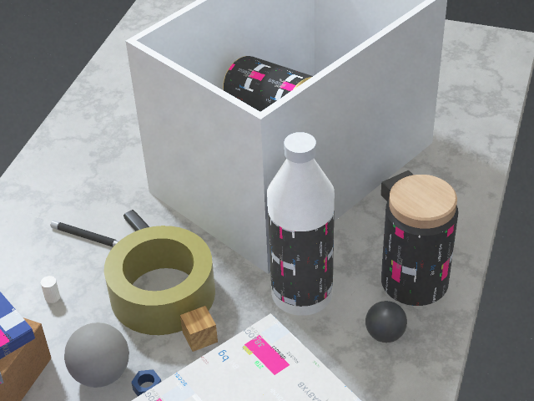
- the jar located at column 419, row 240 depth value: 0.992 m
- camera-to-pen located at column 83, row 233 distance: 1.152 m
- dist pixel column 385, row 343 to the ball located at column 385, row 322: 0.038 m
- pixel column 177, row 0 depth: 1.522 m
